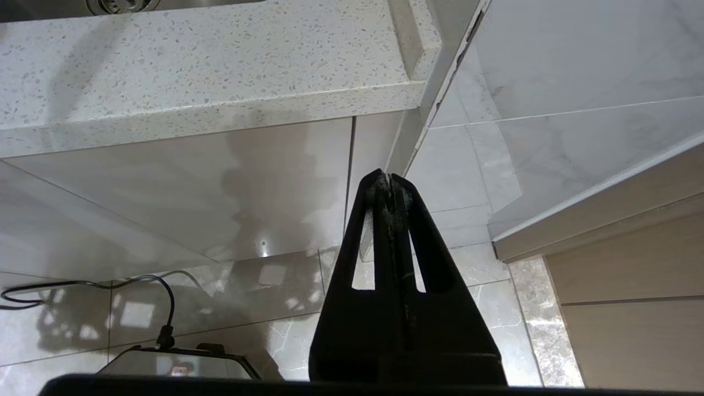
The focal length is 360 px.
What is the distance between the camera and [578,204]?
746 mm

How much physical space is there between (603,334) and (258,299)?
3.132 feet

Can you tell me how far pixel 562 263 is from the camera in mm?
1043

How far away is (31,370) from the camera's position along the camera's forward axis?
920mm

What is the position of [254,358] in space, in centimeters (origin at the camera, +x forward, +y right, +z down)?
(96.1, -27.2, 43.4)

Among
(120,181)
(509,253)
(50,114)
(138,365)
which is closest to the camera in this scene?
(50,114)

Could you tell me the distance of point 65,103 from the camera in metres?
0.265

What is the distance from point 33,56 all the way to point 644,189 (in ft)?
2.735

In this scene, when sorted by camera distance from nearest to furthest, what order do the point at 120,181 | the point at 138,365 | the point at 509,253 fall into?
the point at 120,181 → the point at 138,365 → the point at 509,253

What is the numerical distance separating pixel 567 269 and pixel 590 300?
0.320 feet

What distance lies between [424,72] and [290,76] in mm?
103

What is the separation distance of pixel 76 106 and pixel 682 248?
3.261 feet

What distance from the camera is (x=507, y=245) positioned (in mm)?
1025

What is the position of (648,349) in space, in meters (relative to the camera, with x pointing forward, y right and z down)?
(0.843, 0.706, 0.361)

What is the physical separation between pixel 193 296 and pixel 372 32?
0.921 m

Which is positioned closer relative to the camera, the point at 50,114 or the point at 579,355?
the point at 50,114

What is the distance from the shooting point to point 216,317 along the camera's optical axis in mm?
972

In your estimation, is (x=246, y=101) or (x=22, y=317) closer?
(x=246, y=101)

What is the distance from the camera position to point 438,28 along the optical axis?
0.801ft

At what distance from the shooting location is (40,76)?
271 mm

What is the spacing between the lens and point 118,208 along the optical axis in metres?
0.483

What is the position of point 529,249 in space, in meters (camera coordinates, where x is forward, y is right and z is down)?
(0.941, 0.467, 0.135)

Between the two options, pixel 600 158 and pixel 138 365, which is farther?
pixel 138 365
